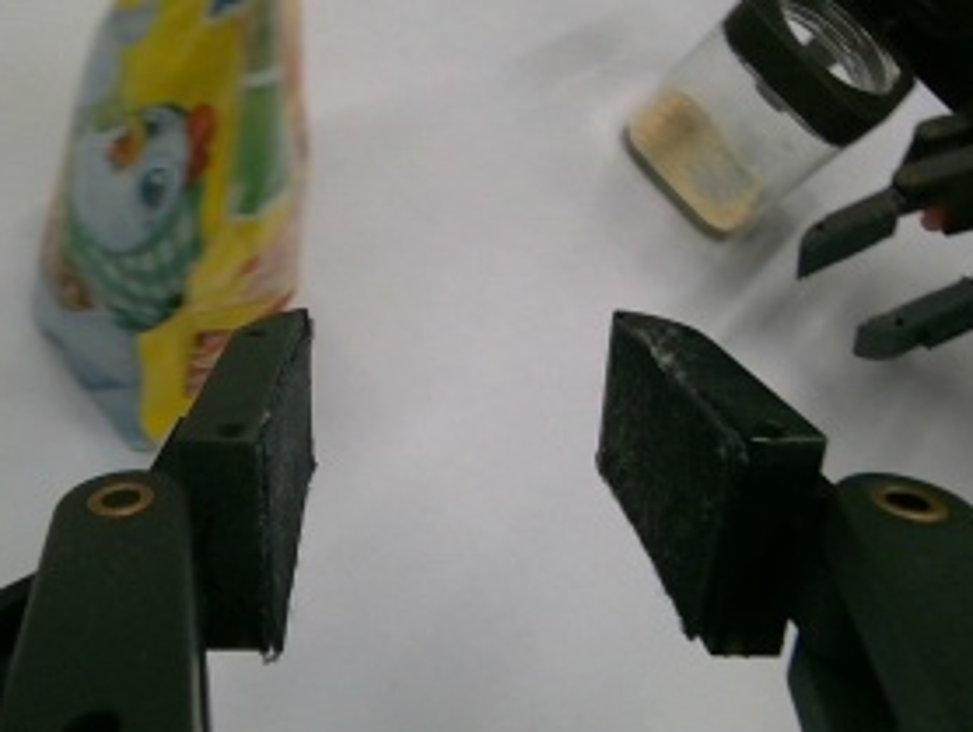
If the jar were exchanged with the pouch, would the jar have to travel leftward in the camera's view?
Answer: yes
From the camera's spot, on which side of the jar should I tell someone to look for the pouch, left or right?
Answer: left
